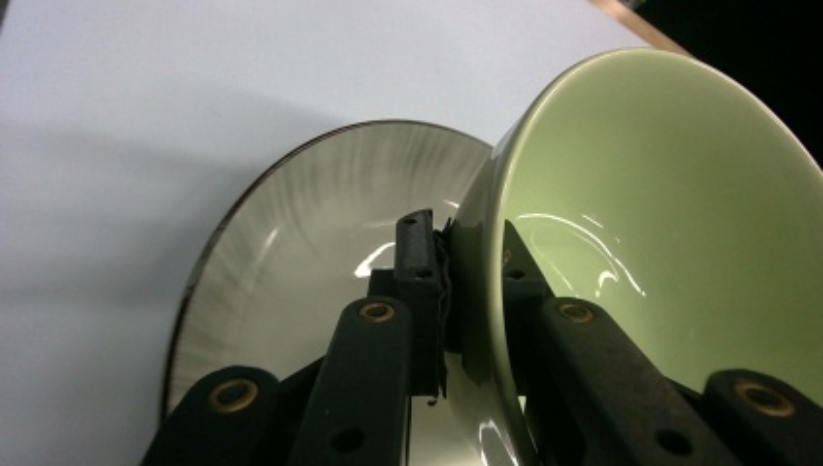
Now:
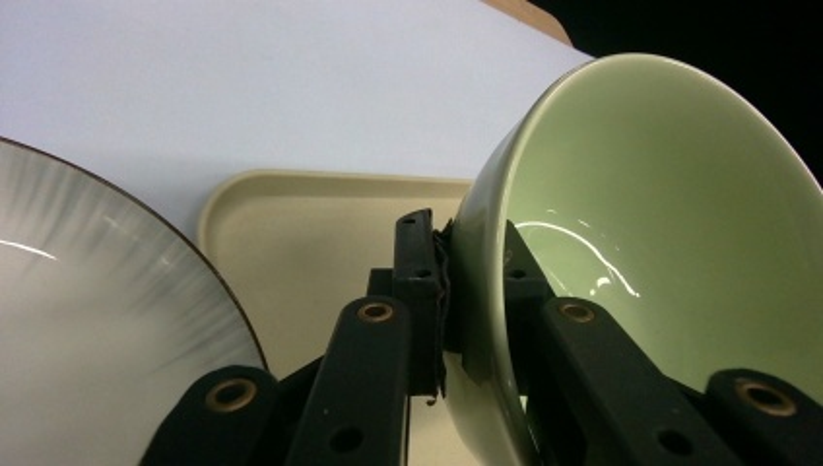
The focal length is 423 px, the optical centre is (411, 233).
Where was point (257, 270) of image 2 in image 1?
hidden
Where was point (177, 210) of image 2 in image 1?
hidden
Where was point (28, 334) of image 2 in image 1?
hidden
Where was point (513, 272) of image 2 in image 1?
on the gripper
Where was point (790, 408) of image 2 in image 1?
on the gripper
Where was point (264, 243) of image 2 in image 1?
hidden
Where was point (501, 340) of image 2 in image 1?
on the gripper
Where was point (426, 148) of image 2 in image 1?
hidden
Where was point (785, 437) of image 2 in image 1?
on the gripper
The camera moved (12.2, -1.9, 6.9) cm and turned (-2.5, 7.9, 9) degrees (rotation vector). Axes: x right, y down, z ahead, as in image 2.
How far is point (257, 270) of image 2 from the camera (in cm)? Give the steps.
Same point in image 1: hidden, so can't triangulate
Estimated depth: about 17.2 cm
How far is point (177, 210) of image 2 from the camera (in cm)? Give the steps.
Same point in image 1: hidden, so can't triangulate
Estimated depth: about 16.5 cm
